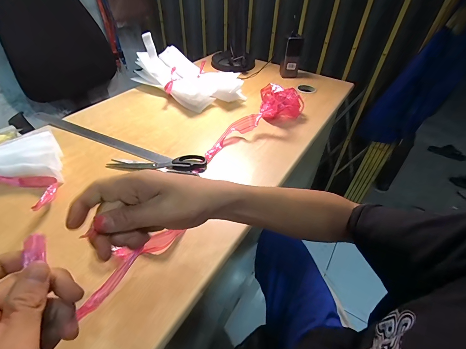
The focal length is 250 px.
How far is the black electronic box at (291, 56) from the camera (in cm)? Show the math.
Edges: (295, 34), (287, 78)
Physical span ≈ 15.3 cm
Span in the image = √((295 - 287)² + (78 - 34)²) = 45 px
Depth = focal length × physical span / span in the image = 250 × 15.3 / 45 = 85.0 cm
